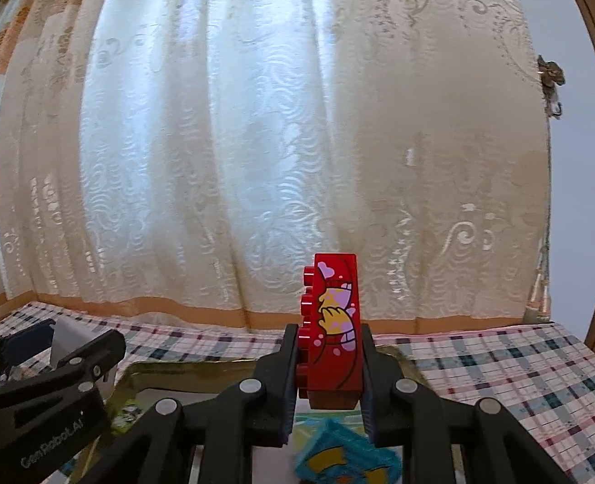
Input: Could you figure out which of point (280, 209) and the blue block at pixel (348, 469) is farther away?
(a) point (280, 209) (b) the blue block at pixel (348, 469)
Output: (a) point (280, 209)
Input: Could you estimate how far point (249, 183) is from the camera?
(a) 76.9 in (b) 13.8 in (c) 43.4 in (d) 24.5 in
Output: (b) 13.8 in
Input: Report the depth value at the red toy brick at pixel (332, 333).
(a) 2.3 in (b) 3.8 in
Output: (b) 3.8 in
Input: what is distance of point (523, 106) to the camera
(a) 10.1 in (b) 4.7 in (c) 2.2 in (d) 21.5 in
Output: (a) 10.1 in
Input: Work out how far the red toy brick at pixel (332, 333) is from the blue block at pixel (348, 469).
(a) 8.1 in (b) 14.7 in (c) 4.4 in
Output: (c) 4.4 in
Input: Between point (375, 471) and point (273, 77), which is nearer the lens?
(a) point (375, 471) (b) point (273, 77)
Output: (a) point (375, 471)
